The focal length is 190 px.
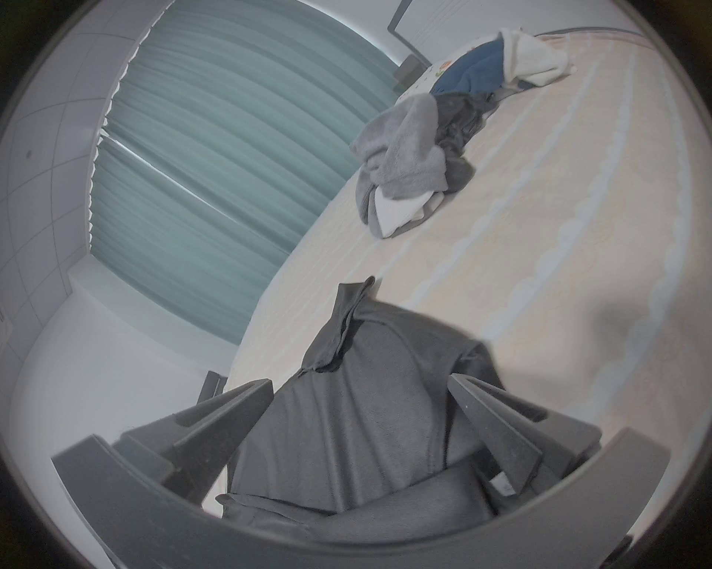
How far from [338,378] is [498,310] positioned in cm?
17.6

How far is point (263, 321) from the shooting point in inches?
31.65

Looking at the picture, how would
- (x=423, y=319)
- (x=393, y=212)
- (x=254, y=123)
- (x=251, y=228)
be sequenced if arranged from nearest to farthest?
(x=423, y=319) → (x=393, y=212) → (x=254, y=123) → (x=251, y=228)

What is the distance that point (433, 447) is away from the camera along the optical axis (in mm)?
96

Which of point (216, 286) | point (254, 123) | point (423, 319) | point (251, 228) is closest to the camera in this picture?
point (423, 319)

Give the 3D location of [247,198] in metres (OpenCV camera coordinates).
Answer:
(-0.835, -0.666, 1.286)

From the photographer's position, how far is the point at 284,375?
0.330 metres

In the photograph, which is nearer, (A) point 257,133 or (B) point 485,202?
(B) point 485,202

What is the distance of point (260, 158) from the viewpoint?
3.720 feet

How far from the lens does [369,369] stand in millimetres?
177

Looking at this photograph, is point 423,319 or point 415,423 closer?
point 415,423

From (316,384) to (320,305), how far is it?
162 millimetres

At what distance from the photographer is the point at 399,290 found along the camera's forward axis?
0.689 ft

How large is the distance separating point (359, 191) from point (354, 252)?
118mm

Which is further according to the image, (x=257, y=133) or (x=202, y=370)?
(x=202, y=370)

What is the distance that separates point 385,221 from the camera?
0.266 metres

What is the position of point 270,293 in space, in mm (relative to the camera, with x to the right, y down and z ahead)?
(-499, 49, 1079)

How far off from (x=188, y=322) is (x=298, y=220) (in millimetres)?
2015

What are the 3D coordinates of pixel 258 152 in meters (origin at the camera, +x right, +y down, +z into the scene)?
(-0.688, -0.934, 1.106)

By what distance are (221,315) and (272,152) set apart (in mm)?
1805

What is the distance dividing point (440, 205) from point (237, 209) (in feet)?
5.235

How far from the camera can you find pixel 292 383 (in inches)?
10.95

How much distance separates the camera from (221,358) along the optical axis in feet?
6.687
